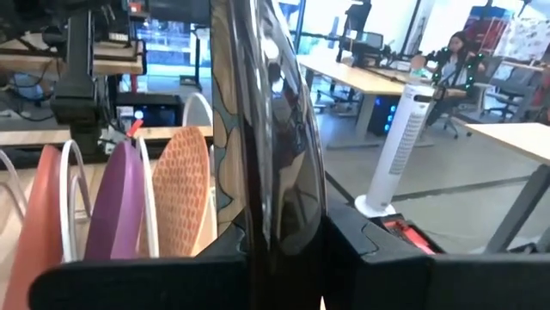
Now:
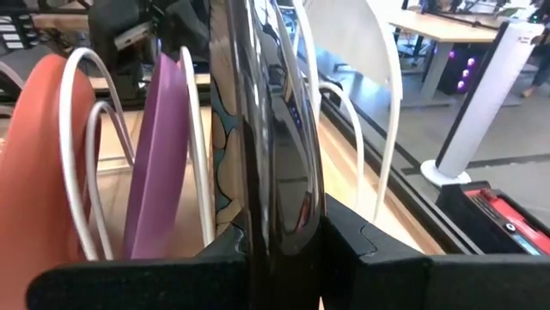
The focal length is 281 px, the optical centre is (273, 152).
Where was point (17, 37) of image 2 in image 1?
out of view
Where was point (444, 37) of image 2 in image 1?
[368, 89]
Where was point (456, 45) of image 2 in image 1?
[379, 95]
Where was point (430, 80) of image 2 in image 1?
[361, 124]
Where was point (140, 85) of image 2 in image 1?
[98, 142]
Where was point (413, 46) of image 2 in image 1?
[348, 92]
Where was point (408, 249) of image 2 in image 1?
on the gripper
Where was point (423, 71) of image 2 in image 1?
[356, 114]
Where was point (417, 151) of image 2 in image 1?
[352, 187]
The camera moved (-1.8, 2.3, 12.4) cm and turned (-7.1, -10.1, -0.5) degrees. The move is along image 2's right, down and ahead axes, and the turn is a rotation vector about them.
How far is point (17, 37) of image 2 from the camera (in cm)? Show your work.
Match in image 1: out of view, so can't triangulate
Estimated depth ≈ 148.0 cm
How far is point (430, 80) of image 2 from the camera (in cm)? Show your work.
Match in image 1: (361, 124)
Lens distortion: small
Corrected for the turn = (361, 124) rotated by (7.1, 10.1, 0.5) degrees = (422, 86)
Disparity in x = 422 - 430 = -8 px, too small to triangulate
Estimated depth ≈ 256.1 cm
